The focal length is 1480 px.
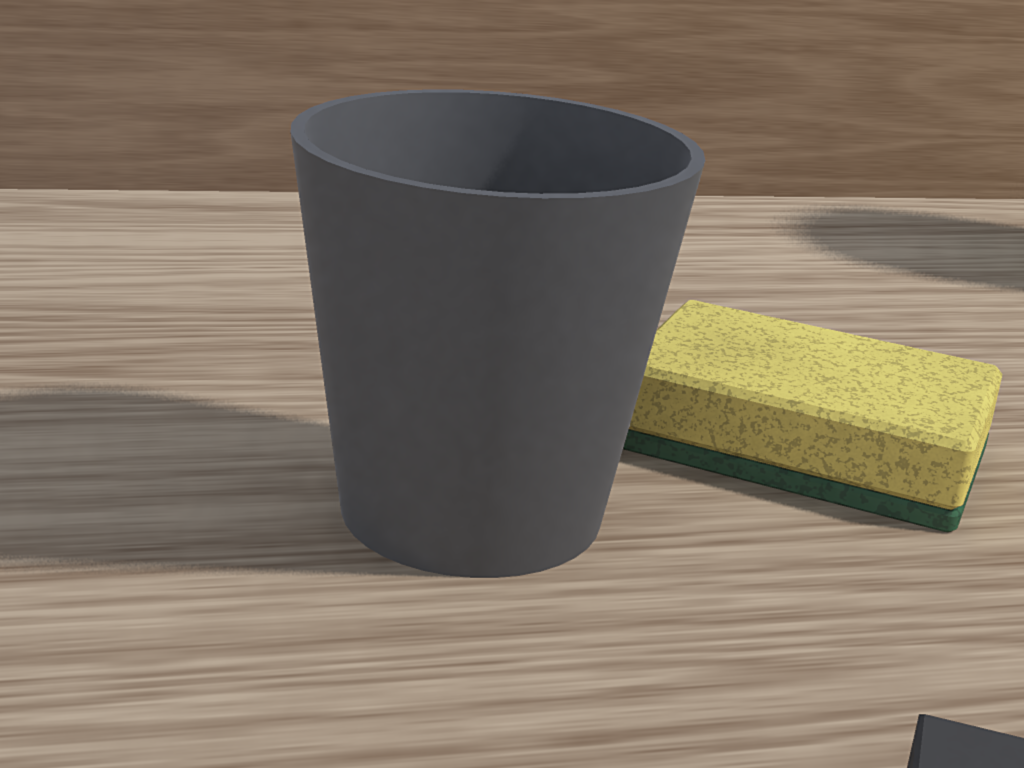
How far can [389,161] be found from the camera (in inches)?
14.23

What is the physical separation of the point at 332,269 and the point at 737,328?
15.1cm

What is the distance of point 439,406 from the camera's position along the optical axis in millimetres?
313

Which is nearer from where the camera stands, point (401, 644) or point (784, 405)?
point (401, 644)

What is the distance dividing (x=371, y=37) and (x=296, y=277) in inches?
14.62

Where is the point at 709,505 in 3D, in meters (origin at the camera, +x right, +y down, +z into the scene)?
(0.050, 0.031, 0.377)

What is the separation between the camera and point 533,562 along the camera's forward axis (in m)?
0.338

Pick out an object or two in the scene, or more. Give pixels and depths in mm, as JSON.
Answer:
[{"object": "sponge", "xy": [816, 412], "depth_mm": 376}]

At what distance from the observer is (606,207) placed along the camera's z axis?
0.293 meters

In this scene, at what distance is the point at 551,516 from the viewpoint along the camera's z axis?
333 millimetres

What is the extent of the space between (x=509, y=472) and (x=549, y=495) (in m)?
0.013

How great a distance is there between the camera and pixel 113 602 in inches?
12.44

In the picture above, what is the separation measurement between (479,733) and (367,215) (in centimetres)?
10.4

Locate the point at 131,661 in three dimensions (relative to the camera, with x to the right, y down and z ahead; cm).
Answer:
(-7.6, 5.6, 29.7)

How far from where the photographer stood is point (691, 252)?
22.27 inches

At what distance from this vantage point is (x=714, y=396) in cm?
38.6

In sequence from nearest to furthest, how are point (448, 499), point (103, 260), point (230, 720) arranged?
point (230, 720)
point (448, 499)
point (103, 260)

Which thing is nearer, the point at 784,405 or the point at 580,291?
the point at 580,291
